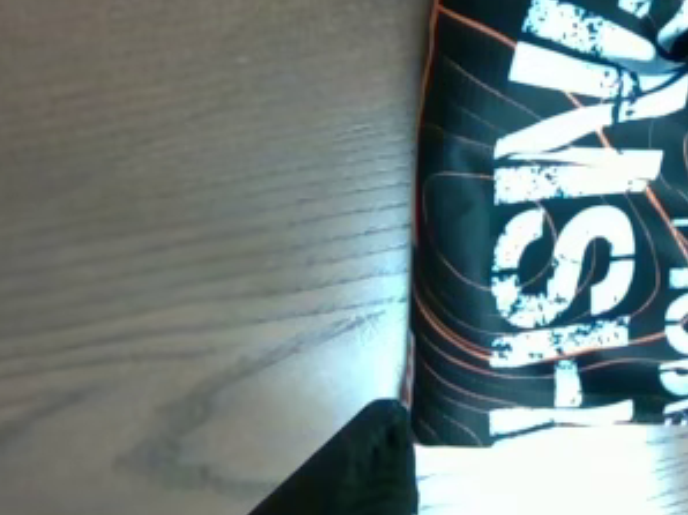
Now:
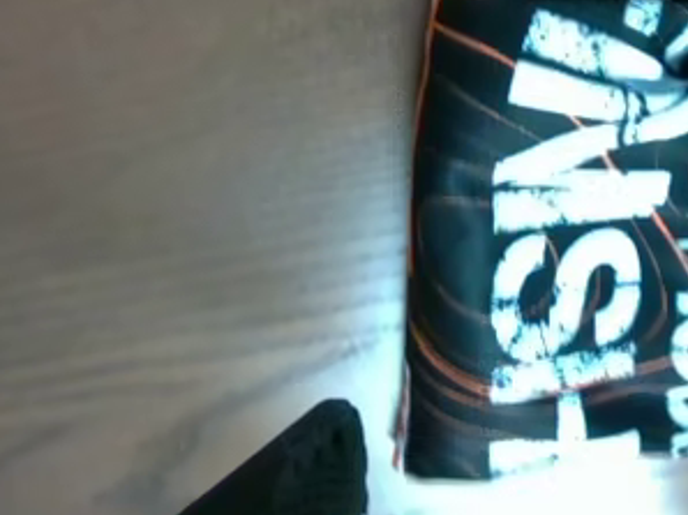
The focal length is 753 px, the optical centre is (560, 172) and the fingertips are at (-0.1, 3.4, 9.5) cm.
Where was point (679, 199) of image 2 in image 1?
[672, 176]
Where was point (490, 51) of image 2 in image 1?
[491, 32]
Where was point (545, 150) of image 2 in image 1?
[544, 127]
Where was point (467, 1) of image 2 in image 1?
out of view
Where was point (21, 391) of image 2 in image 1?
[42, 358]
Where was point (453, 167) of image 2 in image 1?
[457, 143]
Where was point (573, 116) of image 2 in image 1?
[570, 93]
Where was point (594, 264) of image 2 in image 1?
[590, 237]
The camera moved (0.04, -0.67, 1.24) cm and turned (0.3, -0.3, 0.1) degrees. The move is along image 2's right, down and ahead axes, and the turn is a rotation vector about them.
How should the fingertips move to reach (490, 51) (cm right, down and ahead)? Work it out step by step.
In image 1: (491, 32)
Lens distortion: small, but the shift is too small to rely on once the turn is undone
Depth ≈ 22.1 cm
Right of the camera = (x − centre x) × depth ÷ focal length = (490 − 560) × 22.1 ÷ 753 = -2.1 cm
Down from the camera = (y − centre y) × depth ÷ focal length = (51 − 172) × 22.1 ÷ 753 = -3.6 cm
Offset = (right, down, depth) − fingertips = (-2.1, -3.6, 22.1) − (-0.1, 3.4, 9.5) = (-2.0, -7.0, 12.6) cm
Would the fingertips close on that exact spot? no
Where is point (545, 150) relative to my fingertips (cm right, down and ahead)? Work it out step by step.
In image 1: (544, 127)
Lens distortion: small
With the camera's turn undone = (544, 127) rotated by (-0.3, 0.3, -0.1) degrees = (548, 131)
Parallax in y = 131 − 150 = -19 px
Pixels from centre = 131 − 172 = -41 px
Depth = (focal length × move down − pixels from centre × move ahead) ÷ parallax = (753 × (-0.67) − (-41) × 1.24) ÷ (-19) = (-504.51 − (-50.84)) ÷ (-19) = -453.67 ÷ (-19) = 23.9 cm
Right of the camera = (x − centre x) × depth ÷ focal length = (545 − 560) × 23.9 ÷ 753 = -0.5 cm
Down from the camera = (y − centre y) × depth ÷ focal length = (150 − 172) × 23.9 ÷ 753 = -0.7 cm
Offset = (right, down, depth) − fingertips = (-0.5, -0.7, 23.9) − (-0.1, 3.4, 9.5) = (-0.4, -4.1, 14.4) cm
Would the fingertips close on that exact spot? no
